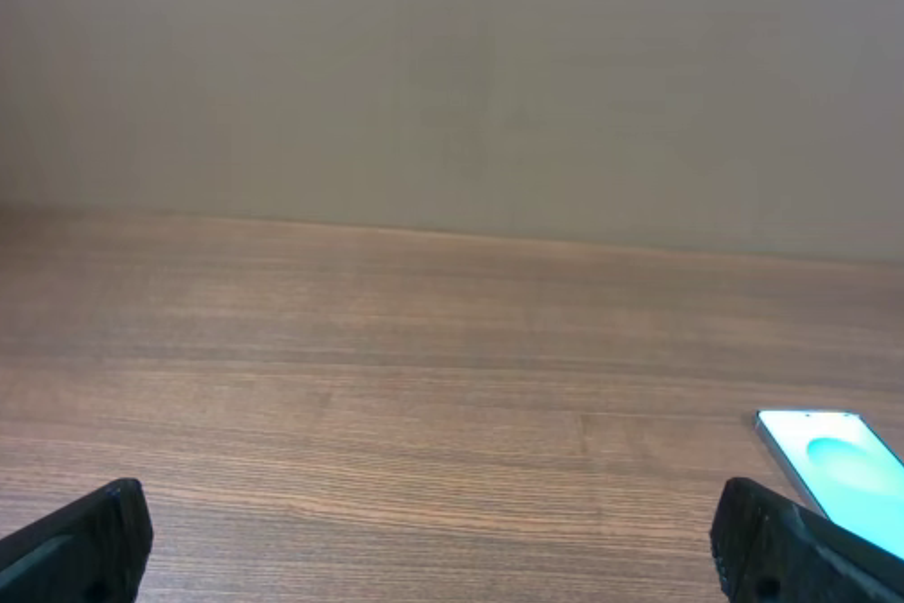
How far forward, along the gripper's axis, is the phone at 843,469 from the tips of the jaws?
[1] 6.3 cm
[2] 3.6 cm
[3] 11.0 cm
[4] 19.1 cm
4

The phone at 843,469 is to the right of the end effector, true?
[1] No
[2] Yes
2

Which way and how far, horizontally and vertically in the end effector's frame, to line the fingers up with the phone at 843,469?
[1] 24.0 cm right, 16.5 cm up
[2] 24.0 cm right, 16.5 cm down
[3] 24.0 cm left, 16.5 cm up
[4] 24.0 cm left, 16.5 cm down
2

